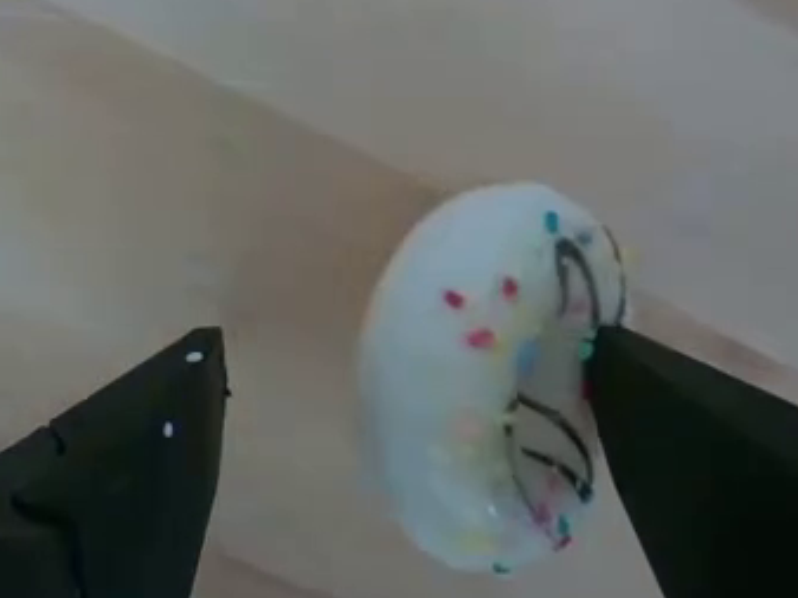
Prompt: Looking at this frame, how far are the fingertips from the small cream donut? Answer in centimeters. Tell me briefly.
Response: The separation between the fingertips and the small cream donut measures 1.1 centimeters.

